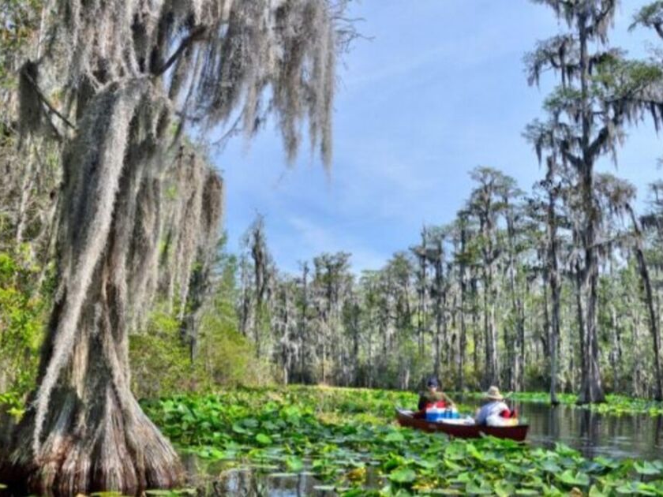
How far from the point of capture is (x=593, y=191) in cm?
2885

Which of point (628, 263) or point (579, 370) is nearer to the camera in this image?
point (628, 263)

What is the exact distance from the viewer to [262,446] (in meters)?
9.86

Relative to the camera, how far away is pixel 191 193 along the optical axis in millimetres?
8625

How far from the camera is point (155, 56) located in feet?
26.3

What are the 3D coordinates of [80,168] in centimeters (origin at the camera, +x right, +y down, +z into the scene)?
(-249, -79, 672)

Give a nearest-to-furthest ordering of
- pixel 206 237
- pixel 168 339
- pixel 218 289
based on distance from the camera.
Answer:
pixel 206 237 < pixel 168 339 < pixel 218 289

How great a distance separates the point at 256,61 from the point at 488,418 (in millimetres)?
8422

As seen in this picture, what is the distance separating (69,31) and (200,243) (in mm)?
3131

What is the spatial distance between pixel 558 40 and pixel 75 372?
86.2 ft

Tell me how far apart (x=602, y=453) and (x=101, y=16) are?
1085 centimetres

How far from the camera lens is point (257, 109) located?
793 cm

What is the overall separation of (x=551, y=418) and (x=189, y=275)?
54.8ft

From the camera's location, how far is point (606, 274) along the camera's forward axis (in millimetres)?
48116

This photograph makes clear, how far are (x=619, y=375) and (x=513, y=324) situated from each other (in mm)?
8152

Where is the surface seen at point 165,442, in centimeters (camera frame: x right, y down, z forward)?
(-180, 210, 734)

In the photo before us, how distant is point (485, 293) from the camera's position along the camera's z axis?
144 ft

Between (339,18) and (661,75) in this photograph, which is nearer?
(339,18)

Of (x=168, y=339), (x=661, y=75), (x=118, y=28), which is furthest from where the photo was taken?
(x=661, y=75)

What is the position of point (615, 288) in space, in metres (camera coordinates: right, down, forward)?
(20.45, 2.87, 48.26)

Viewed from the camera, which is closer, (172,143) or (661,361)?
(172,143)

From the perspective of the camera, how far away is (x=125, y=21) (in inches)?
286

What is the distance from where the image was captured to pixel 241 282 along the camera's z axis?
157ft
